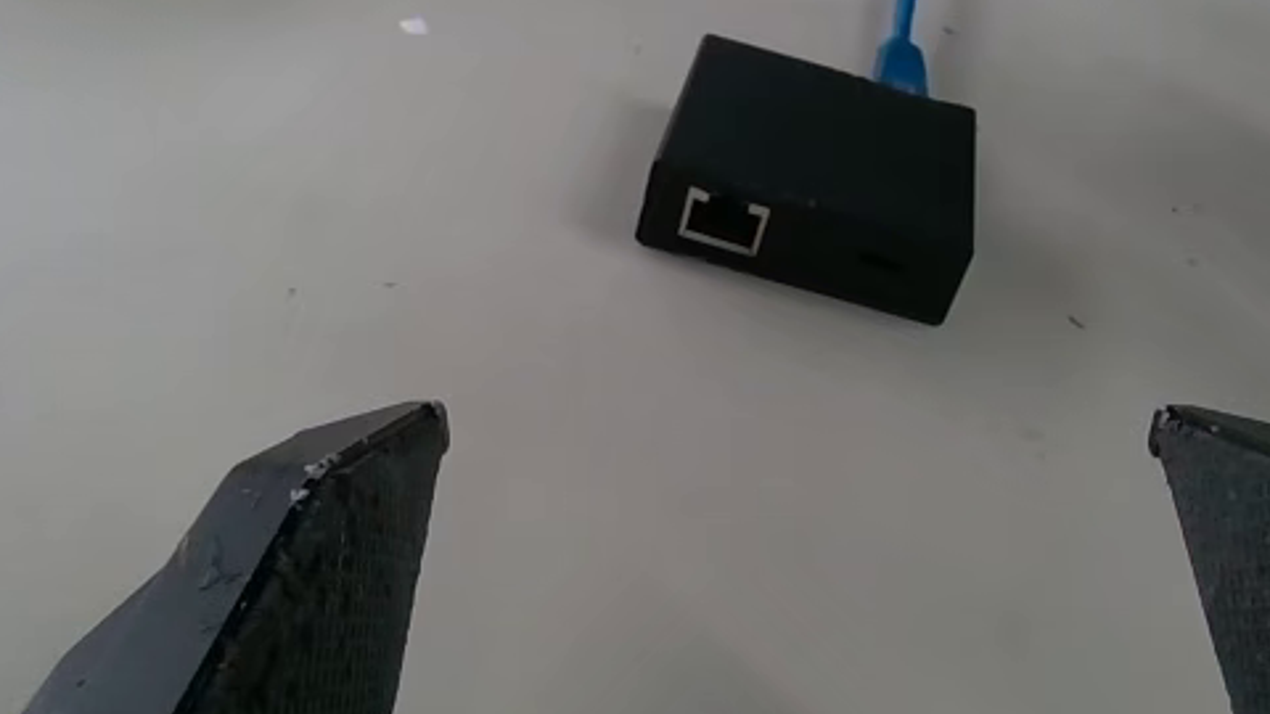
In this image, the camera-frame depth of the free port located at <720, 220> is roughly 0.175 m.
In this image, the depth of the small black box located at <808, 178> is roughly 0.174 m.
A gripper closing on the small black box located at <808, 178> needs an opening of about 0.053 m.
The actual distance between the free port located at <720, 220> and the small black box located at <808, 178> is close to 0.016 m.
